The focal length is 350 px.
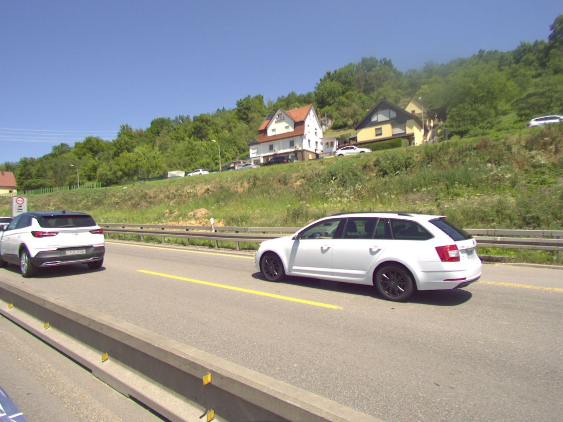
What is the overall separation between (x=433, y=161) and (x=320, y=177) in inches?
434

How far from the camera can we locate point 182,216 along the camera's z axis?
101 feet

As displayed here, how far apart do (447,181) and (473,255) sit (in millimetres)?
22106

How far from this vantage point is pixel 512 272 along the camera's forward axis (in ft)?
16.2

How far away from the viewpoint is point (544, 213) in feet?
42.5

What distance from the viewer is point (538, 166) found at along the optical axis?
23.9 m

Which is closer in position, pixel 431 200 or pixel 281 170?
pixel 431 200

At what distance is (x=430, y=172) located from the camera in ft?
89.9

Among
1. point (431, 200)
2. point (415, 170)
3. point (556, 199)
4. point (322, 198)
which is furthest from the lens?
point (322, 198)

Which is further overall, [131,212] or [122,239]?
[131,212]

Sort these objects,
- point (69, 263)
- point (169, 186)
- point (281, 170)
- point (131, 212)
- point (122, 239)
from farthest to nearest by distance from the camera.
point (169, 186), point (131, 212), point (281, 170), point (122, 239), point (69, 263)

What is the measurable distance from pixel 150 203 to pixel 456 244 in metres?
48.5

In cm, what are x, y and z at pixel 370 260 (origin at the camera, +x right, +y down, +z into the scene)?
(152, 82, 613)

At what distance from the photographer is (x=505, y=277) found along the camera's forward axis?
4.96 metres

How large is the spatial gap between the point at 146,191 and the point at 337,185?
3297 centimetres

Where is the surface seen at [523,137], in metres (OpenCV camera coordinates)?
(18.26, -5.41, 27.44)

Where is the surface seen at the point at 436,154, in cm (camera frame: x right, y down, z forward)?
(1281, -457, 2973)

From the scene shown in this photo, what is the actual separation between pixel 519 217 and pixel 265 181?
2920 centimetres

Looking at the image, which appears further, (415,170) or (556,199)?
(415,170)

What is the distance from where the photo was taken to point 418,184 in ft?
86.0

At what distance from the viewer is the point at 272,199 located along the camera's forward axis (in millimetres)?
35155

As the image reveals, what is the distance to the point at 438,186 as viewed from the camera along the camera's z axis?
80.8 ft

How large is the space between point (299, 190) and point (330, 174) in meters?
4.26
